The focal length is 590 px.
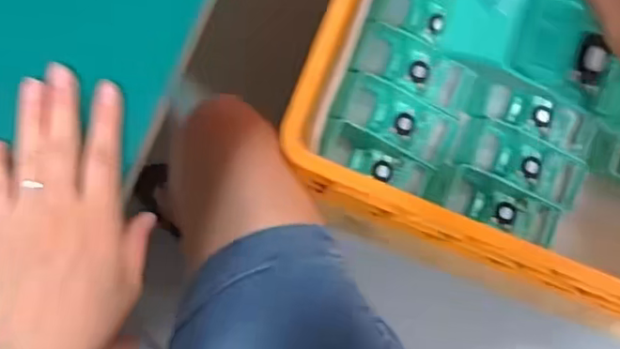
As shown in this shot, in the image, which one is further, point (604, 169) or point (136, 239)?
point (604, 169)

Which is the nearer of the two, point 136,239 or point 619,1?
point 619,1

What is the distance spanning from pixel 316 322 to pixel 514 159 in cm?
51.8

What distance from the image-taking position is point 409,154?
2.959ft

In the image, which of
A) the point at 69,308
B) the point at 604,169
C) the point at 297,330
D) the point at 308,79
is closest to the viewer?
the point at 69,308

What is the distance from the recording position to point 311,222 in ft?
2.059

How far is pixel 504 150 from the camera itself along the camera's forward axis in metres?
0.927

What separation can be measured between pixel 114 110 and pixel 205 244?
0.234m

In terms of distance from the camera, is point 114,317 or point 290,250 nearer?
point 114,317

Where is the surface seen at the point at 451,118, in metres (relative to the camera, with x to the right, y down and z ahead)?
(0.216, -0.086, 0.907)

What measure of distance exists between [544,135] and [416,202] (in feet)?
1.351

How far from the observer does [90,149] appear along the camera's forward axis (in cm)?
36.1

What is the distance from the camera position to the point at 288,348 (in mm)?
527

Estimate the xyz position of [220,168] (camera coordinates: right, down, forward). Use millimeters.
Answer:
(-87, -6, 573)

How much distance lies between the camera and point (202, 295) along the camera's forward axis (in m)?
0.555

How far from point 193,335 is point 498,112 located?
0.618 metres

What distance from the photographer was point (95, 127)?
14.28 inches

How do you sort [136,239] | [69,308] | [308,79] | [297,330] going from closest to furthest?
1. [69,308]
2. [136,239]
3. [297,330]
4. [308,79]

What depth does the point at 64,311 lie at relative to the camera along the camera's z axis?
335 millimetres

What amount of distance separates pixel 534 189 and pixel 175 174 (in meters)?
0.552

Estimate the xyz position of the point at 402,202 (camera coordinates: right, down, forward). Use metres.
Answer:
(0.097, 0.029, 0.622)

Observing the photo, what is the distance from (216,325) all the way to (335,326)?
0.355 feet

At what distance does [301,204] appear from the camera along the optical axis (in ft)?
2.028
